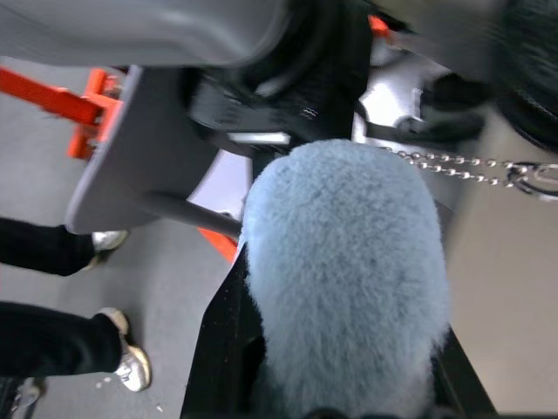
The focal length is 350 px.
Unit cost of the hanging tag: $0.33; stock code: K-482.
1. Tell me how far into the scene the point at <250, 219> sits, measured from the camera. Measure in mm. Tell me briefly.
The camera is 67 mm from the point at <250, 219>.
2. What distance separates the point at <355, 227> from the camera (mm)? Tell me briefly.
Depth: 60 mm.
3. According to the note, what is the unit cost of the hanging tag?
$0.33
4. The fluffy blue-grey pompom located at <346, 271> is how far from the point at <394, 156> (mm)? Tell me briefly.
They're about 27 mm apart.
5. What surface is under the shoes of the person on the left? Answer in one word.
Floor
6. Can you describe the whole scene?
A fuzzy, pale blue-grey object fills the middle of the view in front of dark gripper parts, with a metal bead chain to its right. Behind it are grey and black equipment and some bright orange parts. On the left, someone in dark trousers and light, shiny shoes is partly visible.
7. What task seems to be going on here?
Handling a fluffy item
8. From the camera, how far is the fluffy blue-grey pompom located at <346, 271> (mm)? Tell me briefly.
I'd say 59 mm.
